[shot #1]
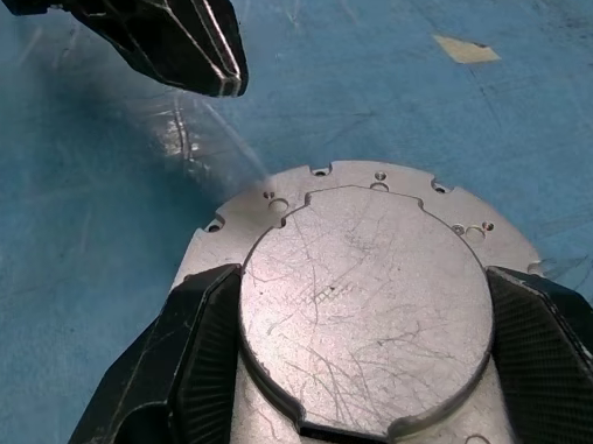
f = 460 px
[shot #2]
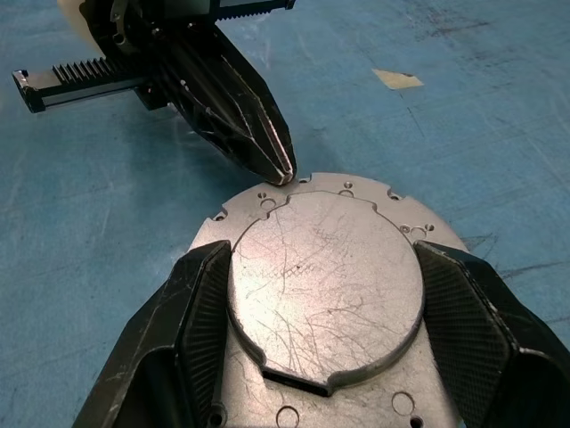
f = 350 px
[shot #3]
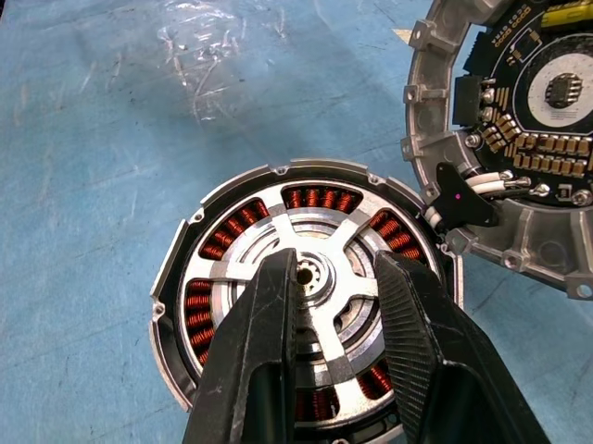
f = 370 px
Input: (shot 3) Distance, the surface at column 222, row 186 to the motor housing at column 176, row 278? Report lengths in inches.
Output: 1.2
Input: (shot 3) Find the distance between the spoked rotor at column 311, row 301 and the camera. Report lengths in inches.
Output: 3.9
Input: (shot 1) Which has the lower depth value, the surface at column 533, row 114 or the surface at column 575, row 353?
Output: surface at column 575, row 353
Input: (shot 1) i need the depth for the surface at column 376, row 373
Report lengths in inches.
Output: 3.2
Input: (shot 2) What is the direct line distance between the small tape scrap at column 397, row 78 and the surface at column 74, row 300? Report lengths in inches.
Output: 8.9
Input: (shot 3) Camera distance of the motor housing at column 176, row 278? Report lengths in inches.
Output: 4.3
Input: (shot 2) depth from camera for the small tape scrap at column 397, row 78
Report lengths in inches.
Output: 9.2
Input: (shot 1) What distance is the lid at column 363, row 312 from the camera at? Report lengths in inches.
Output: 3.5
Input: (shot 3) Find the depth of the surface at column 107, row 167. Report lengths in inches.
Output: 8.1
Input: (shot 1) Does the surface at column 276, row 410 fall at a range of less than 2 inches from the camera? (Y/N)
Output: N.
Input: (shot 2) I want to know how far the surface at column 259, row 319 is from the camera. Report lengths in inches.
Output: 3.4
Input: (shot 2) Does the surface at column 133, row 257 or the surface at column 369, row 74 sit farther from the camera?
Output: surface at column 369, row 74
